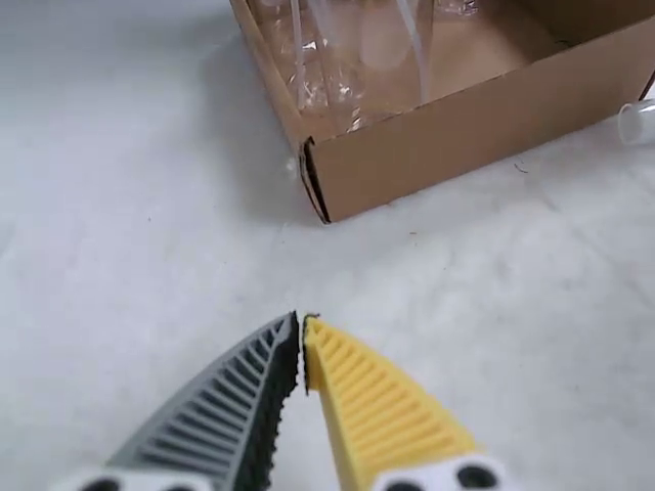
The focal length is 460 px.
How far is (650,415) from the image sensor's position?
0.151 meters

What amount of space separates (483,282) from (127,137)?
0.666 feet

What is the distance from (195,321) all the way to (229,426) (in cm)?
10.8

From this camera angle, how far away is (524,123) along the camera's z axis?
0.196m

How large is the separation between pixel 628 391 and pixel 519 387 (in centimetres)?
3.5

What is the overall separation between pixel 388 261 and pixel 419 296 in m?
0.020

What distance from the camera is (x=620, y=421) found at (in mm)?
151

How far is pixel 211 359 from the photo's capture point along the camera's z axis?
0.182 m

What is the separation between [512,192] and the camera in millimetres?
203

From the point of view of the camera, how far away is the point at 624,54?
0.595 ft

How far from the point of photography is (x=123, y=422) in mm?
175

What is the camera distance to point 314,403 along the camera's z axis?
6.63 inches

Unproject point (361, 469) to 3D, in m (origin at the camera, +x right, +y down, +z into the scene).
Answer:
(0.006, 0.040, 0.083)

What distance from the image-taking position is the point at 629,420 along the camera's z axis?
151mm

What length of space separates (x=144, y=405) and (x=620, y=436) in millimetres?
167

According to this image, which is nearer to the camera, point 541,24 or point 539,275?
point 539,275

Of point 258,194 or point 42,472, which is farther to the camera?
point 258,194

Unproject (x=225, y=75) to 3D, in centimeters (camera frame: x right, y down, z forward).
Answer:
(-6.1, -10.1, 27.2)

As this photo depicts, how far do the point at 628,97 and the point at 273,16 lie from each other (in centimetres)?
19.5

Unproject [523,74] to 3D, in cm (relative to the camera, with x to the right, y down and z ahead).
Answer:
(7.3, -6.5, 17.3)
